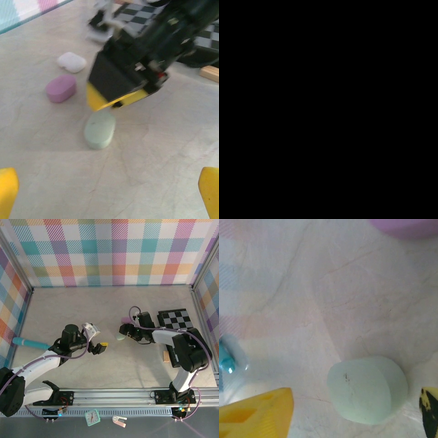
Q1. Tell me how much farther the gripper must advance to line up with the pale green charging case at (367, 388). [centimeters] Number only.
A1. 0.9

Q2. Relative to my fingertips, how far to the side is the pale green charging case at (367, 388)? [centimeters]
A2. right: 0.6

